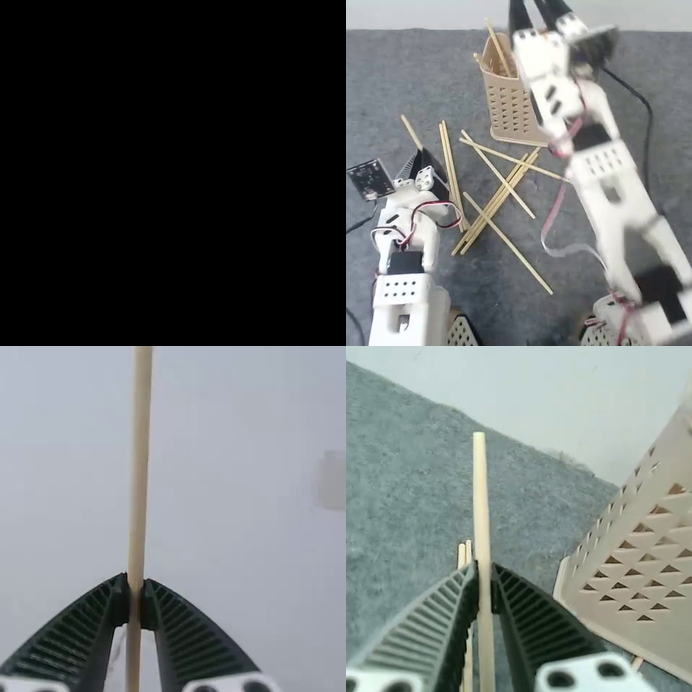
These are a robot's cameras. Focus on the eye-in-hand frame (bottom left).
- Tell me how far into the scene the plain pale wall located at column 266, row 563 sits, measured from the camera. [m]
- approx. 0.344 m
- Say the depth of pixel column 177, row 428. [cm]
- approx. 36.7 cm
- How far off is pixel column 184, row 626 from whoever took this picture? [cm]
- approx. 9.7 cm
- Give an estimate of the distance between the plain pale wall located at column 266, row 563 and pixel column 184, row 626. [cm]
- approx. 26.5 cm
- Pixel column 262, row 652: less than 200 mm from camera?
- no
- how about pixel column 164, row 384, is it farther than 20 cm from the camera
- yes
